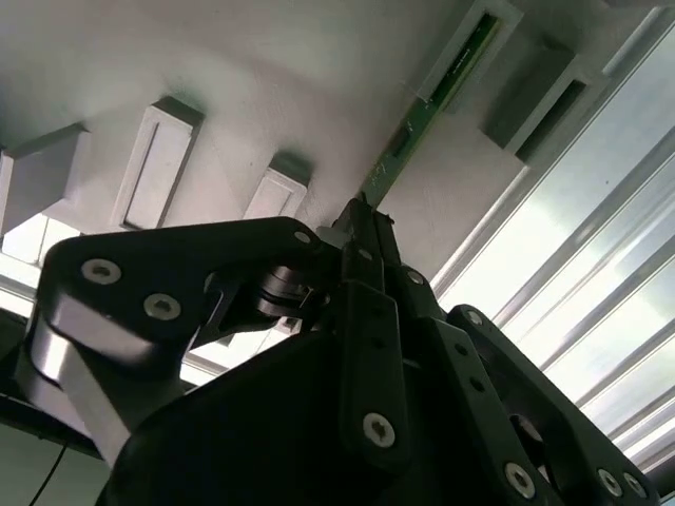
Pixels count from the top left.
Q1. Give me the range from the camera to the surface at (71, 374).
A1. approximately 0.071 meters

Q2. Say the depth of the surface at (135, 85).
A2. approximately 0.155 meters

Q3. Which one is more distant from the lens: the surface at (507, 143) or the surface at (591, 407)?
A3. the surface at (591, 407)

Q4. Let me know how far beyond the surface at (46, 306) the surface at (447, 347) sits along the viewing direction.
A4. approximately 0.025 meters

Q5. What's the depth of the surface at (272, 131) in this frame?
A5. approximately 0.163 meters

